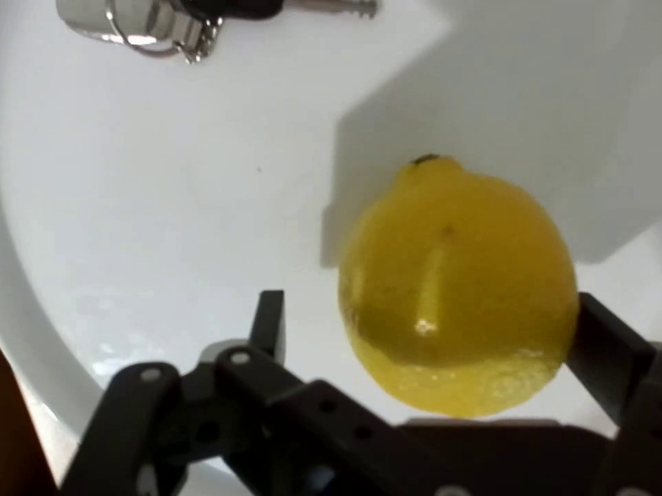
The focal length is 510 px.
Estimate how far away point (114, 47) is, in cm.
16.4
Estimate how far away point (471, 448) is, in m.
0.09
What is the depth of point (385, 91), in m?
0.17
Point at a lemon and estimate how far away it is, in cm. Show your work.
Position in the image: (460, 297)
Opposite edges: (411, 405), (507, 182)
Apparent size = √((507 - 411)² + (405 - 182)²) = 243 px
True size ≈ 6.7 cm
Depth = focal length · true size / apparent size = 510 · 6.7 / 243 = 14.1 cm
